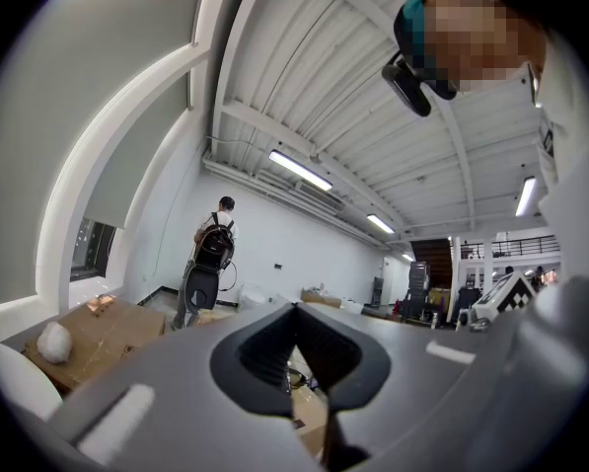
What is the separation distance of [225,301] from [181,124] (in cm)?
282.5

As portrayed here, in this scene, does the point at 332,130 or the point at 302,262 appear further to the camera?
the point at 302,262

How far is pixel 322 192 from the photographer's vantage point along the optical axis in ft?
9.426

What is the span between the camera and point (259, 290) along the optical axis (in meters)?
2.635

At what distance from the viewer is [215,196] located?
8.626ft

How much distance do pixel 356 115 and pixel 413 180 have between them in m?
1.448

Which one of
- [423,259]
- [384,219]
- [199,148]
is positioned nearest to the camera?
[199,148]

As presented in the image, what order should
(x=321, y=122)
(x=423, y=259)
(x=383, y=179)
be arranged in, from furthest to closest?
(x=423, y=259) > (x=383, y=179) > (x=321, y=122)

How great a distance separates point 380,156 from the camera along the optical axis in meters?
1.789

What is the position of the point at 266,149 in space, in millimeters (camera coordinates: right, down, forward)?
(-452, -1421, 2215)

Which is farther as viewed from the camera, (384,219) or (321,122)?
(384,219)

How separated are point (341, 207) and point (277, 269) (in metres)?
1.941

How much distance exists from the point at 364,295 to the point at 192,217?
506.1 centimetres

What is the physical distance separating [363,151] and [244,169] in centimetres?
229.8

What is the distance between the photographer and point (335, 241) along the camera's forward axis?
392.5 cm

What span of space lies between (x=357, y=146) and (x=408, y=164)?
808 mm

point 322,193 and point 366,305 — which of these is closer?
point 322,193

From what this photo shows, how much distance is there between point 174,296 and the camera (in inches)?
78.88

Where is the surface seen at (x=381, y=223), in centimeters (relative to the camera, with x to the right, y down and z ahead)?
(194.3, -27.2, 306.2)

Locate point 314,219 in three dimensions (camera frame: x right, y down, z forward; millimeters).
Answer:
(490, -404, 3651)

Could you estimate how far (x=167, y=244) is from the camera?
1901 mm

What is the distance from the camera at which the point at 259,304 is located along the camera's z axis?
2.118 m

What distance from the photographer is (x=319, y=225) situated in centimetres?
371.5
